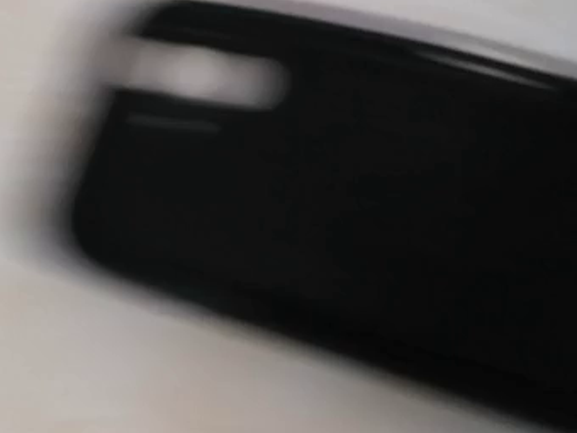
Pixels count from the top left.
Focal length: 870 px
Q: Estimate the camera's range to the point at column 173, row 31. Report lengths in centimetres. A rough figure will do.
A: approx. 21 cm
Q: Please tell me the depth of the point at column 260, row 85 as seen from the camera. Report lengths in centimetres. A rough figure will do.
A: approx. 20 cm
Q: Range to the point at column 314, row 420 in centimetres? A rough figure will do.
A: approx. 19 cm
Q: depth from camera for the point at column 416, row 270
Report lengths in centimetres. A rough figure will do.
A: approx. 18 cm
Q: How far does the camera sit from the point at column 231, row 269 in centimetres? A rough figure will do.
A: approx. 19 cm
